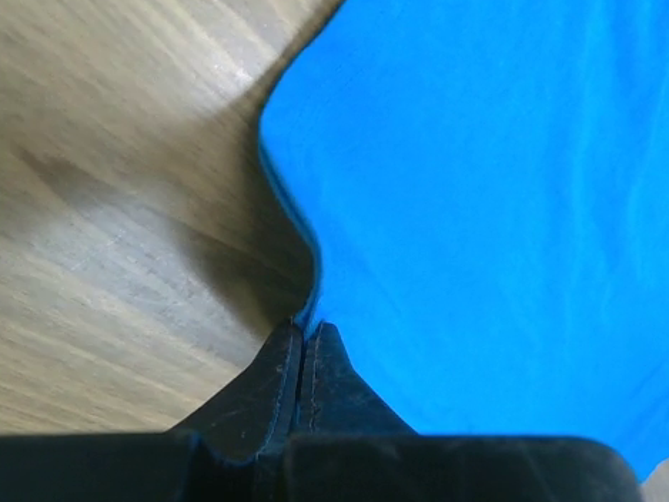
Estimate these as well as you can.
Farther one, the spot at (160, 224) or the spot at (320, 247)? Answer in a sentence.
Between the spot at (160, 224) and the spot at (320, 247), the greater distance from the camera belongs to the spot at (320, 247).
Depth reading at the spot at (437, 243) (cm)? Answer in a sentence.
Seen from the camera, the spot at (437, 243) lies at a depth of 23.9 centimetres.
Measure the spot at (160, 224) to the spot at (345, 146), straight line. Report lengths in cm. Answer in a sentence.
Taking depth into account, the spot at (160, 224) and the spot at (345, 146) are 6.8 centimetres apart.
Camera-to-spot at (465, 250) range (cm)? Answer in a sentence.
The range from the camera to the spot at (465, 250) is 25.1 centimetres.
